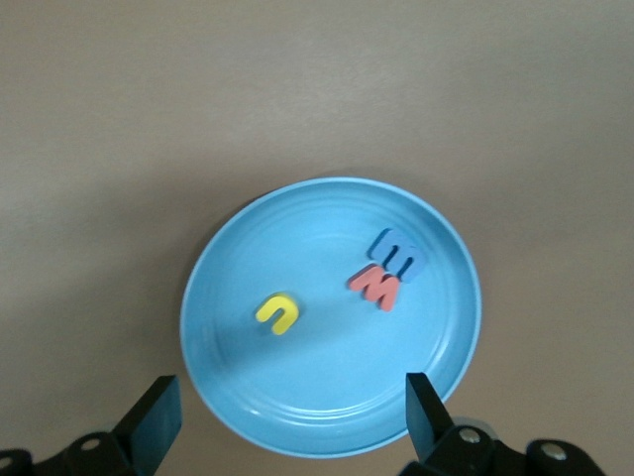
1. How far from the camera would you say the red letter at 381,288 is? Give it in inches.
10.3 inches
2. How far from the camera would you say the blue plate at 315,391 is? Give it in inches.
10.9 inches
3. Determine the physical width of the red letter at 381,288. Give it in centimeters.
2.0 centimeters
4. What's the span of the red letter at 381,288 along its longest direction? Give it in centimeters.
3.1 centimeters
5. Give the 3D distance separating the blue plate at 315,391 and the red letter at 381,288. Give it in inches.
3.6 inches
